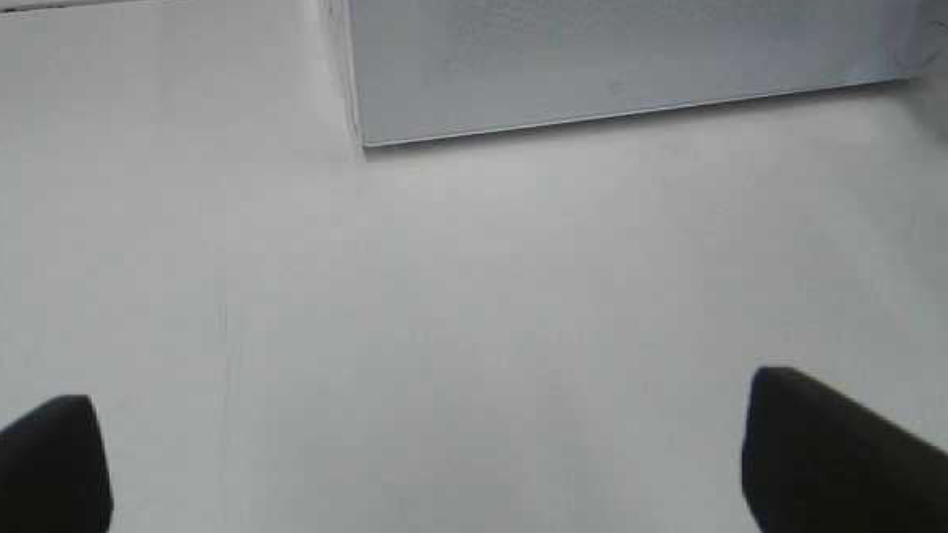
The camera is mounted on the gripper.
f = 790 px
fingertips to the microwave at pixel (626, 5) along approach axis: 40.1 cm
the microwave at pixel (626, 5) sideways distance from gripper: 12.5 cm right
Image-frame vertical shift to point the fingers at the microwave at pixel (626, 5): Up
